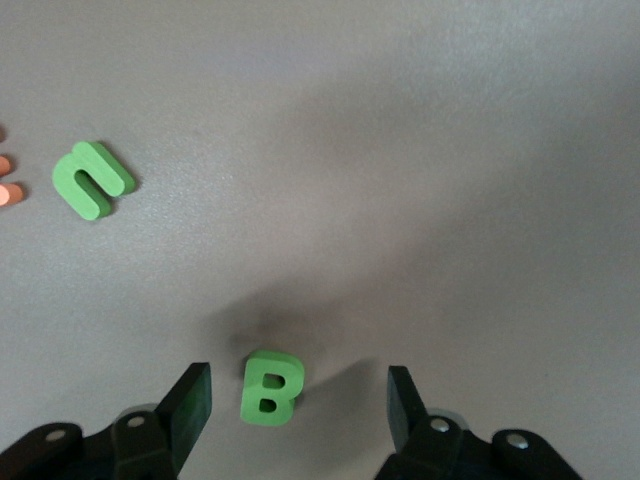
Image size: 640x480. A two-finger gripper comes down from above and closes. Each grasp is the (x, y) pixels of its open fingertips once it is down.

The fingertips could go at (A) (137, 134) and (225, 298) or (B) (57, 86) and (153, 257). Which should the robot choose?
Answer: B

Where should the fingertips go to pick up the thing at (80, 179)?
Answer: [[54, 217], [139, 142]]

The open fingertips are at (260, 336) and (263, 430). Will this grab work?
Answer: Yes

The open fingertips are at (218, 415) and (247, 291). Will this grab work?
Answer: No

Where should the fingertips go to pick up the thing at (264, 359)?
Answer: [[263, 459], [275, 303]]

